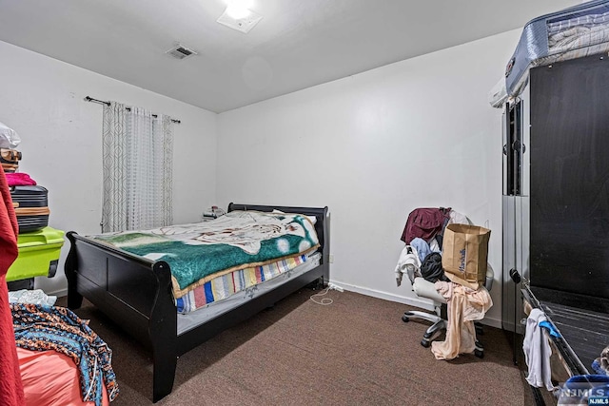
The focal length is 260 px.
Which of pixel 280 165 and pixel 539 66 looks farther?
pixel 280 165

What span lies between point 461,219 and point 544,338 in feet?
4.92

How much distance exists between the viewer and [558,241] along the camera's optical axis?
4.50 ft

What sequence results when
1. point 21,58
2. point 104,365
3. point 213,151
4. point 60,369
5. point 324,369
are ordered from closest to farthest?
point 60,369 < point 104,365 < point 324,369 < point 21,58 < point 213,151

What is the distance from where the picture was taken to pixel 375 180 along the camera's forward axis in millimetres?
3055

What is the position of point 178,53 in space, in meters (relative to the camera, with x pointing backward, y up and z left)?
(-2.69, 1.53, 1.29)

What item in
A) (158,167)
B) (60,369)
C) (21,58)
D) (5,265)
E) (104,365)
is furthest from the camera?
(158,167)

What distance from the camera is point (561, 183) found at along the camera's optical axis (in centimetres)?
136

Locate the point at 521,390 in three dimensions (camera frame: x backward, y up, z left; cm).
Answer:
(-161, -115, -133)

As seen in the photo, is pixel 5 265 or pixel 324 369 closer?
pixel 5 265

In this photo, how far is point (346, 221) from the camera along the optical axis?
3.27 m

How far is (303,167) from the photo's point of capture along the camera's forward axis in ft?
11.8

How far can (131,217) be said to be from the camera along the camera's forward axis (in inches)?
135

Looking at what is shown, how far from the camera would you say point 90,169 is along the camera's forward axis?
314 cm

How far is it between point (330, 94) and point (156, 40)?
195 cm

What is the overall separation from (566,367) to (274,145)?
3558 mm

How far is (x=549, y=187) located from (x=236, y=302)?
2124mm

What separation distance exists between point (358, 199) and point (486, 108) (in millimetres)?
1519

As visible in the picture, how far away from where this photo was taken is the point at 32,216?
6.15ft

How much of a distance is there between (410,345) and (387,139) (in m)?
2.06

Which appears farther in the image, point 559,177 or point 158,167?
point 158,167

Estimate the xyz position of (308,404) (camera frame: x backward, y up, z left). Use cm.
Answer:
(-153, -117, -2)

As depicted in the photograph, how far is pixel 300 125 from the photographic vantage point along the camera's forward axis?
11.9ft
